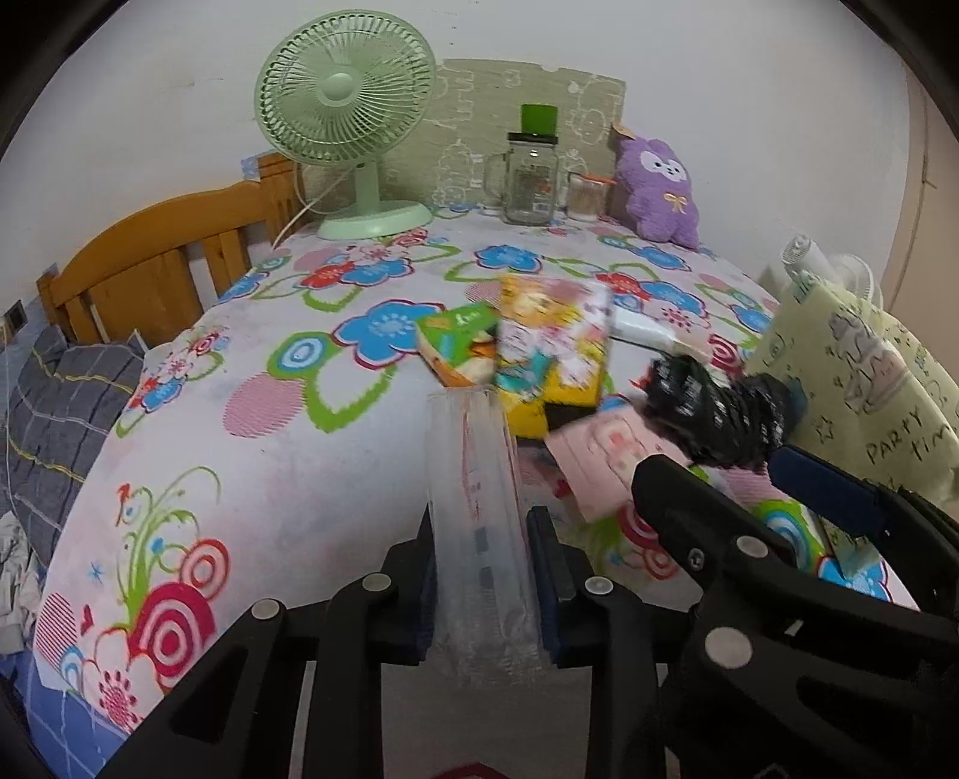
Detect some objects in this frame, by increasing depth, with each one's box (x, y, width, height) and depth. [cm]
1. pink square packet: [545, 406, 145, 115]; 15.0 cm
2. black plastic bag: [644, 355, 154, 114]; 15.8 cm
3. green packet: [417, 303, 82, 84]; 20.8 cm
4. white tube: [611, 306, 100, 58]; 24.5 cm
5. glass mason jar: [483, 132, 76, 93]; 43.6 cm
6. purple plush toy: [616, 138, 83, 112]; 46.1 cm

